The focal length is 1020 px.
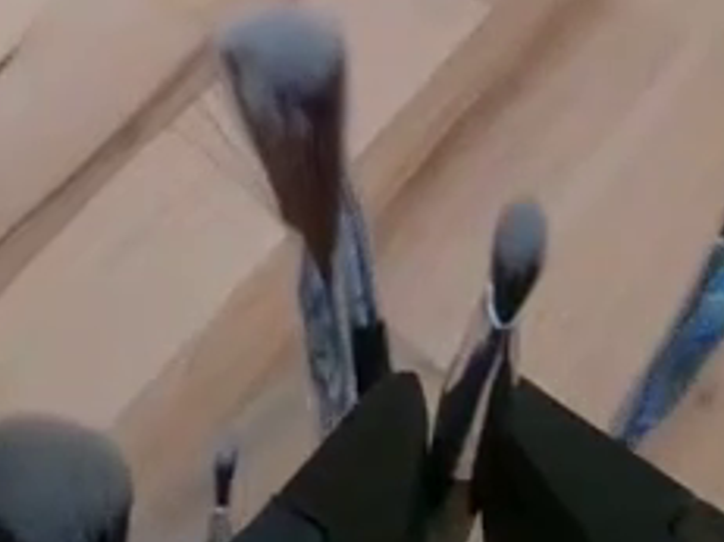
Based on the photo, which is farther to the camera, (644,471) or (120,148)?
(120,148)

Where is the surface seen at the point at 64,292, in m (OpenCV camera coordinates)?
(-0.074, 0.005, 0.252)

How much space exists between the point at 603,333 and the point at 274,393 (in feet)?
0.264

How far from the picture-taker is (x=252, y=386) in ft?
0.800

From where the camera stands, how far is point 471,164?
260 millimetres

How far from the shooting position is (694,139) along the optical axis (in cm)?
26.1

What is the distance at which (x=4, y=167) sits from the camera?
263 mm

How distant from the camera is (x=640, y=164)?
0.259 meters

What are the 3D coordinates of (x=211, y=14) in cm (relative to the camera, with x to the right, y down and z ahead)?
(-4.1, -7.0, 27.6)

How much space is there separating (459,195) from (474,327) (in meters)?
0.035

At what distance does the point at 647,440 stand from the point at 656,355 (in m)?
0.021

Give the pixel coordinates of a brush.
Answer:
(490,317)

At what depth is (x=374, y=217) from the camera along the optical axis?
0.841 ft

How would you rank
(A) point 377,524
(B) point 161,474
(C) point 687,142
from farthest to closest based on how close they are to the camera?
(C) point 687,142 > (B) point 161,474 > (A) point 377,524

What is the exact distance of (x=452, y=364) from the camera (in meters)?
0.244

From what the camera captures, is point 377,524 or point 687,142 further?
point 687,142

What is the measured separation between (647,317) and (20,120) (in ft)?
0.553

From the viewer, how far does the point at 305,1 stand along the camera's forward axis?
27.6cm
